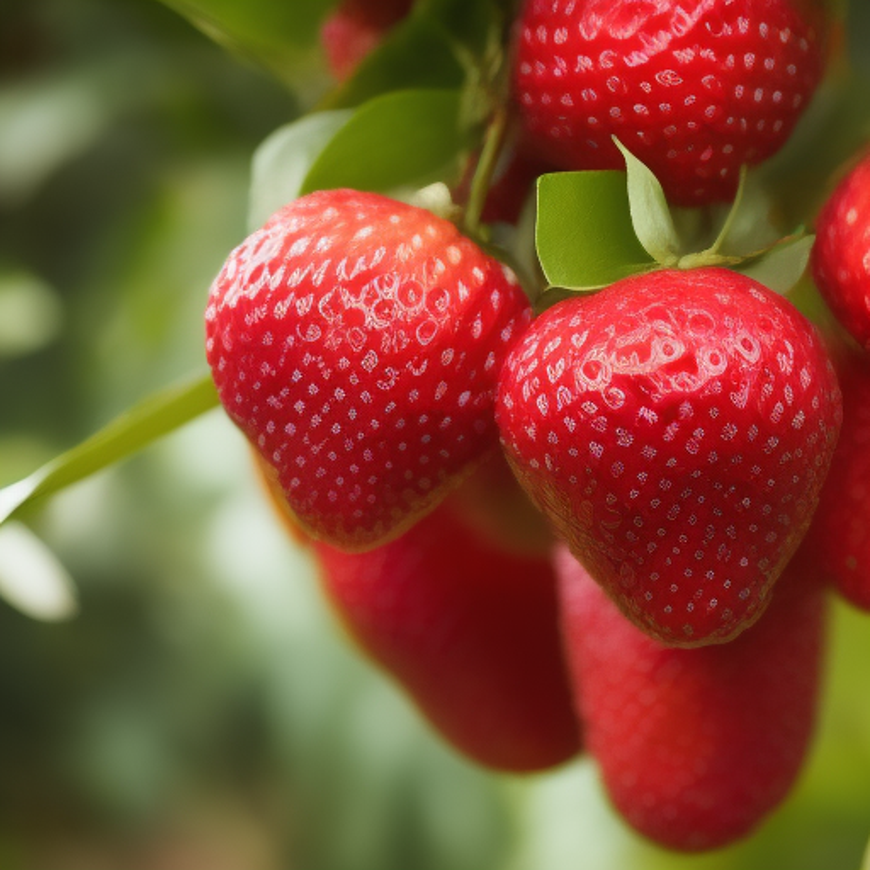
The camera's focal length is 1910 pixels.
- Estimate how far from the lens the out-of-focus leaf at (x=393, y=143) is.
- It's roughly 224mm from the lens.
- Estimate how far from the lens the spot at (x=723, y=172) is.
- It's roughly 210mm from the lens.
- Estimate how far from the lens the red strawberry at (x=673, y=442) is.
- It's roughly 191mm from the lens.
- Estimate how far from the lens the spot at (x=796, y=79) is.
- It's roughly 208mm from the lens.
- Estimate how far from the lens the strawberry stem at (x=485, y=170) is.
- It's roughly 218mm from the lens.
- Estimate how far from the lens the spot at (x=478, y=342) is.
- It's roughly 204mm from the lens.
